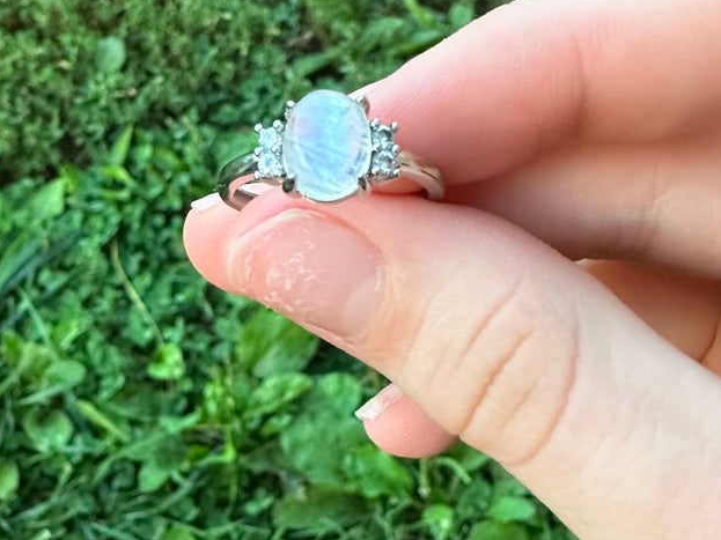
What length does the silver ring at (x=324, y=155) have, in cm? roughly 2.0 centimeters
